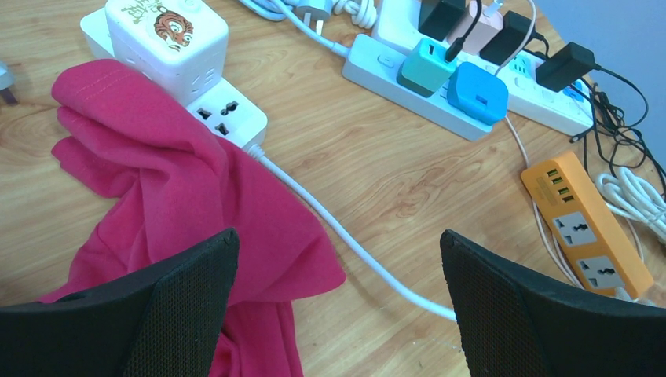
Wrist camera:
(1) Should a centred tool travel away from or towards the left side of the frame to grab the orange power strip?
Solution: Away from.
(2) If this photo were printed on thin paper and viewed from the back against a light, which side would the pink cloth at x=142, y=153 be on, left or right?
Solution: Right.
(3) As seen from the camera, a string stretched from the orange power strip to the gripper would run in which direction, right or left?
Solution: Left.
